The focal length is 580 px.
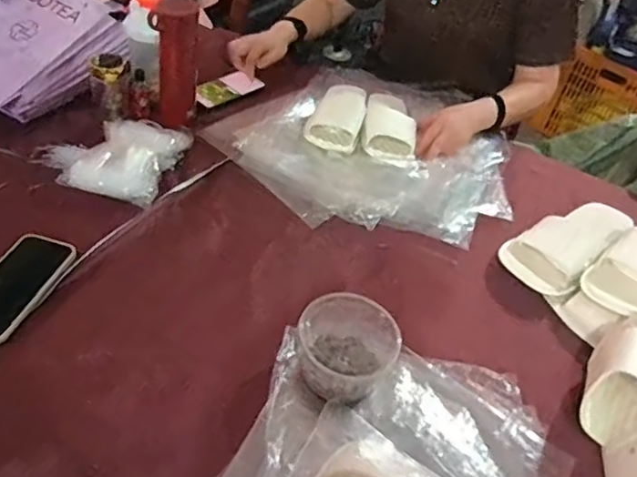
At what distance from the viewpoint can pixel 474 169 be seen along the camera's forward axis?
3.270ft

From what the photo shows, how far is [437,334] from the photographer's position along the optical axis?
78.5 cm

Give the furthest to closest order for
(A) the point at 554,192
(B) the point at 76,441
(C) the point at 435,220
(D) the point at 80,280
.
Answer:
(A) the point at 554,192
(C) the point at 435,220
(D) the point at 80,280
(B) the point at 76,441

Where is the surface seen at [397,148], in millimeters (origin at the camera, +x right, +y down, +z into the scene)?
(136, -155, 989)

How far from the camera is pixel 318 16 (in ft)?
4.070

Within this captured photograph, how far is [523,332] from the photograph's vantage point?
77.4 cm

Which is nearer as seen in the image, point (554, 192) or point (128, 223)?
point (128, 223)

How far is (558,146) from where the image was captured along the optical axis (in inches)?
53.68

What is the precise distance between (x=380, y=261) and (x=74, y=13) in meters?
0.662

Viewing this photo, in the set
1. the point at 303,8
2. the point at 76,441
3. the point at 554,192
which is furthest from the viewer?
the point at 303,8

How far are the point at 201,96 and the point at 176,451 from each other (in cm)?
63.4

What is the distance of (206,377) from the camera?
692mm

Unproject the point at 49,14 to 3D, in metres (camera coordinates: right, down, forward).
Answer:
(-0.466, -0.389, 0.962)

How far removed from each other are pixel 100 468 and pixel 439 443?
361mm

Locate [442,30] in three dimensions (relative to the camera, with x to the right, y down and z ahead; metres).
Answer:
(0.254, -0.427, 1.167)

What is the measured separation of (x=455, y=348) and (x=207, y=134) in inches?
20.24

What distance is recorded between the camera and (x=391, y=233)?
851 millimetres

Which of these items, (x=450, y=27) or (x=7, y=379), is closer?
(x=7, y=379)

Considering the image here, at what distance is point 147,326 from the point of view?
0.711 m

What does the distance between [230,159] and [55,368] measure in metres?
0.418

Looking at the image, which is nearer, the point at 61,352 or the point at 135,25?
the point at 61,352

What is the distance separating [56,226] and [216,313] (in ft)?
0.870

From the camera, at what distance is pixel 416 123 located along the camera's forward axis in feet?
3.470
